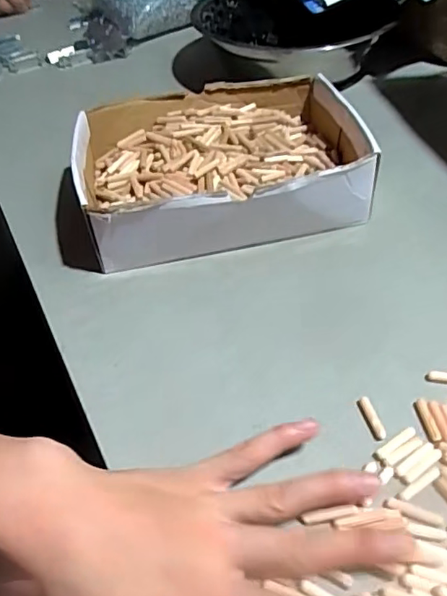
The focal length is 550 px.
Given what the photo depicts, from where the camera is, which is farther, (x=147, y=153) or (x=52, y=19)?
(x=52, y=19)

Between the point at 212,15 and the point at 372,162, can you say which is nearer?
the point at 372,162

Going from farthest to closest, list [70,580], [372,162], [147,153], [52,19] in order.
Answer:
[52,19] > [147,153] > [372,162] > [70,580]

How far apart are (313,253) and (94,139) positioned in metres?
0.25

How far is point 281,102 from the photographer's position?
0.55 metres

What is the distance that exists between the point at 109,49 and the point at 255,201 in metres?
0.47

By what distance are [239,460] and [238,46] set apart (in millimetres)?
476

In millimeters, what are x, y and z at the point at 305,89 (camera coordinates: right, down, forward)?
(81, -207, 541)

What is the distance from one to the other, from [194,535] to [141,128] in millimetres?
392

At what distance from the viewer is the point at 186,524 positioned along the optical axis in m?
0.27

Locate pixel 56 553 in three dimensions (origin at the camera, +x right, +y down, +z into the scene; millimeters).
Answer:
(-79, 121, 260)

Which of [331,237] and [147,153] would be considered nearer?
[331,237]

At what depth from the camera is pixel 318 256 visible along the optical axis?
1.473 ft

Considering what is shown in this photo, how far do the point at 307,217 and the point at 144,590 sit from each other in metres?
0.30

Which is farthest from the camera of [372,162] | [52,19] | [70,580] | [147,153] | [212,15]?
[52,19]

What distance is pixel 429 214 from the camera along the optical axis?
47.8 cm

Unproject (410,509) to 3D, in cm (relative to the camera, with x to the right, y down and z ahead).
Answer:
(10.2, 11.4, 29.8)

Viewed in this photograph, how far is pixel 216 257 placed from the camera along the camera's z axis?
18.07 inches

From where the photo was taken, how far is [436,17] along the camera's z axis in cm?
61.0

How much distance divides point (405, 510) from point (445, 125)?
533 millimetres

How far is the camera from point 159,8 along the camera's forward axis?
76.8cm

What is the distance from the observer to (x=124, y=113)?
527mm

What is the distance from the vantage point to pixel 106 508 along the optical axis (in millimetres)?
273
